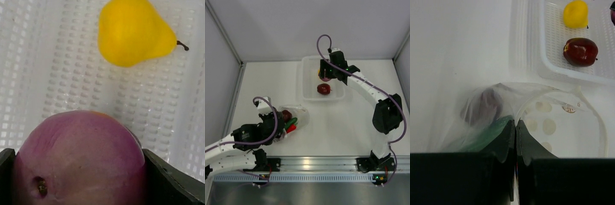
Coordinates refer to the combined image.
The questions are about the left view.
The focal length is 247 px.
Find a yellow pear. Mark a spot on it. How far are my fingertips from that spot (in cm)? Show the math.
Where the fingertips would meet: pixel (78, 153), depth ≈ 14.9 cm
Yellow pear: pixel (132, 30), depth ≈ 24.3 cm
Ahead = object depth - fingertip depth = 24.3 - 14.9 = 9.4 cm
Right of the fingertips ≈ 5.1 cm
Down from the fingertips ≈ -10.9 cm
Distance = √(ahead² + right² + down²) = √(9.4² + 5.1² + (-10.9)²) = 15.3 cm
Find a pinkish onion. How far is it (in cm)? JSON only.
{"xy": [78, 187], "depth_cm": 10.1}
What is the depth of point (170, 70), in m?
0.29
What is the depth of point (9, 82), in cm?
28.9
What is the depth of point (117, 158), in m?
0.11
